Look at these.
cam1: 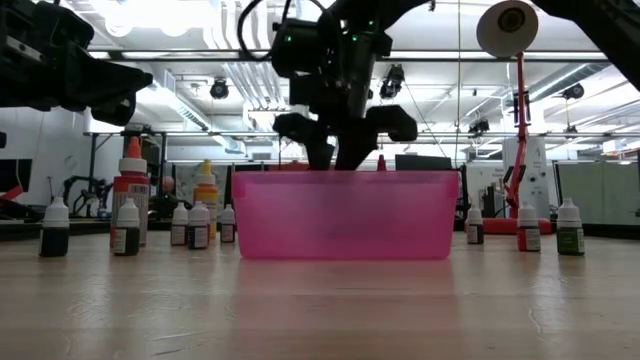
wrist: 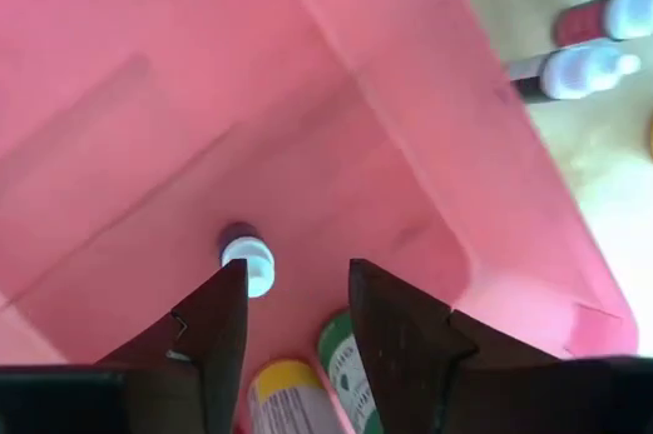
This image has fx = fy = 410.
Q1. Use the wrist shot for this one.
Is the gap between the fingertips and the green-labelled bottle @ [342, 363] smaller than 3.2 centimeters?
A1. No

